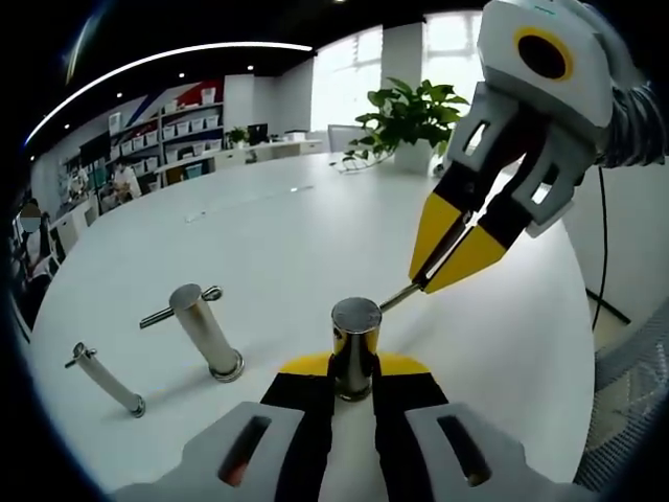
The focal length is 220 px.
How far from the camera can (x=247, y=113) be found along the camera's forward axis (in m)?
3.887

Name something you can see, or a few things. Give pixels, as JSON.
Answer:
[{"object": "cotter pin", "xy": [397, 301]}]

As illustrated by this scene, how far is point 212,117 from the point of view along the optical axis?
10.877 feet

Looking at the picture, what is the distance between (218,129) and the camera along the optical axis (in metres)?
3.575

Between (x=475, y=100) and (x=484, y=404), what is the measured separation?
186 millimetres

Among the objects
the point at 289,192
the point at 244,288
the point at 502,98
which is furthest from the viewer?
the point at 289,192

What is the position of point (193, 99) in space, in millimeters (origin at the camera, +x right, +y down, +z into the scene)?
(-3368, -3383, 2973)

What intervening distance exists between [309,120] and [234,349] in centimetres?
463.7

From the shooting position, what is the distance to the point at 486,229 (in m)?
0.093

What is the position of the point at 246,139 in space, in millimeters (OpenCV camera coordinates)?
(-1475, -1664, 2596)

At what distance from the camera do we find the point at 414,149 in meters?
0.685

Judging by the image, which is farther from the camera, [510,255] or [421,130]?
[421,130]

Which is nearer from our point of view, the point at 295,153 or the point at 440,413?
the point at 440,413

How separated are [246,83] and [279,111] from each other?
1.176m

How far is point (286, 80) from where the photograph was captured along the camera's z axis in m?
3.802

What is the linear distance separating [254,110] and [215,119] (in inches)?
39.33

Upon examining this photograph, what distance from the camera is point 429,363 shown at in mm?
131

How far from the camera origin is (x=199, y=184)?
1.984ft
